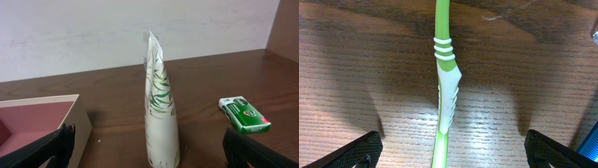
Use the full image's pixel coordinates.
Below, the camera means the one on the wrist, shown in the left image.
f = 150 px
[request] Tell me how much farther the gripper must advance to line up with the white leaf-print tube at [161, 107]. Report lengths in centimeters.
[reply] 7.0 cm.
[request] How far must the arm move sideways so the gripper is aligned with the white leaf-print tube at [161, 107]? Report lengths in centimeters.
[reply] 1.4 cm right.
